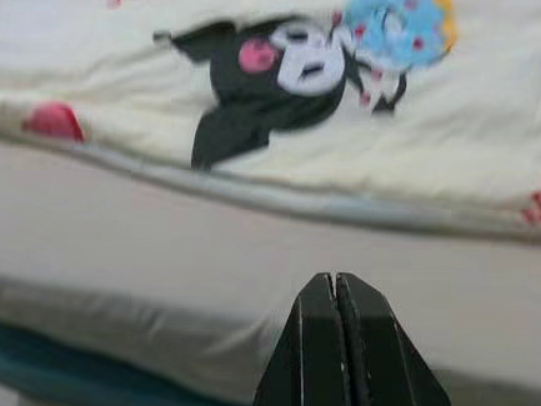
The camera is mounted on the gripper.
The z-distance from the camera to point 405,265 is 0.425 m.
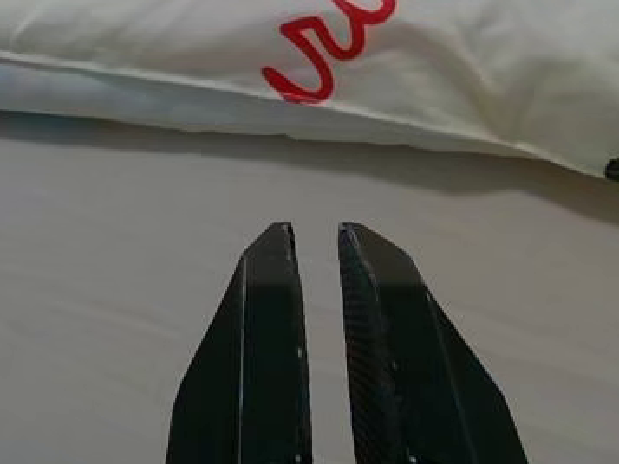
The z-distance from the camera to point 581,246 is 0.221 m.
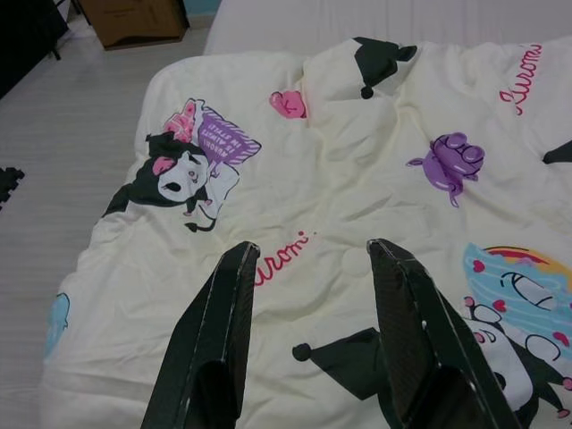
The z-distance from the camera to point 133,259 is 0.492 m.
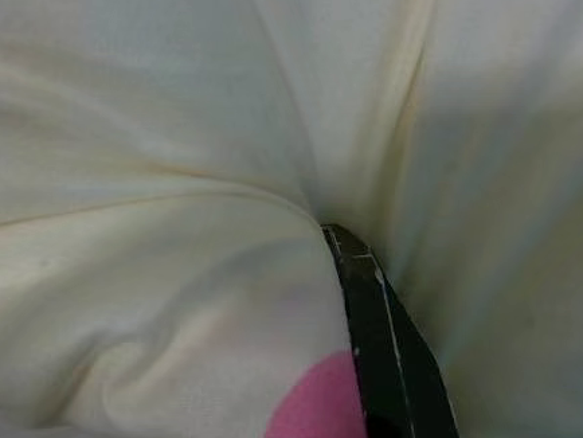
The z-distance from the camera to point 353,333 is 0.070 m.
